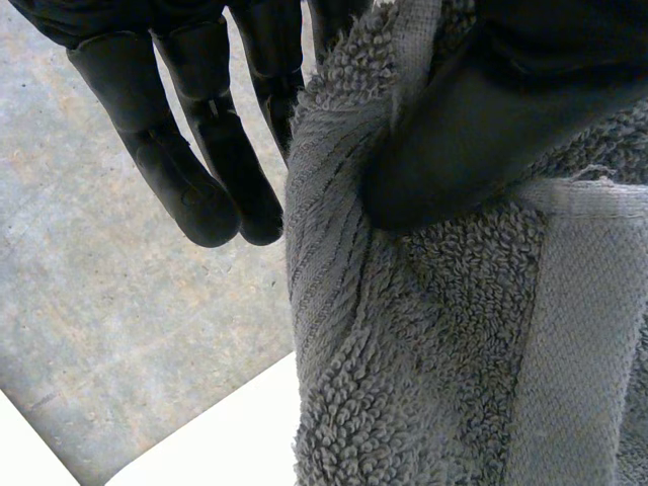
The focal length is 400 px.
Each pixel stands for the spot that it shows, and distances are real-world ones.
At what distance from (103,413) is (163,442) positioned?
0.09 meters

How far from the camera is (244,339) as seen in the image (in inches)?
22.26

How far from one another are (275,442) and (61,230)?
0.38 metres

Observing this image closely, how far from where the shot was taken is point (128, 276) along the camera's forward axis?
53.0 centimetres

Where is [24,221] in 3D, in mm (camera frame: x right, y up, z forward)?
(-382, 32, 501)

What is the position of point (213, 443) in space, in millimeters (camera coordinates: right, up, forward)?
(-131, -231, 462)

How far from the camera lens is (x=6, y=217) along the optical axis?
1.629 feet

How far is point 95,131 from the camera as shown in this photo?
1.672ft

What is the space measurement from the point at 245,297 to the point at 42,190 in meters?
0.29

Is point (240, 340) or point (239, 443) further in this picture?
point (240, 340)

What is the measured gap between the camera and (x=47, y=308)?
1.682 ft

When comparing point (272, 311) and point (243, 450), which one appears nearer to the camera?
point (243, 450)

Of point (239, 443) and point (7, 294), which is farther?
point (7, 294)

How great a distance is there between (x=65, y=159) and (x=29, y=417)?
0.34 m

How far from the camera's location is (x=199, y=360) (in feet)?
1.82

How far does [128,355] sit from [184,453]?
152mm

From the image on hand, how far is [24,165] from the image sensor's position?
496 mm

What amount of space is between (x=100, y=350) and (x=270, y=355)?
8.96 inches

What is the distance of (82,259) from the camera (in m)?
0.52

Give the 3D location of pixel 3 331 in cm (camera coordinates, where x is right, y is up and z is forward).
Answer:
(-41.2, -10.9, 50.4)

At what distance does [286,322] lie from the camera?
22.73 inches
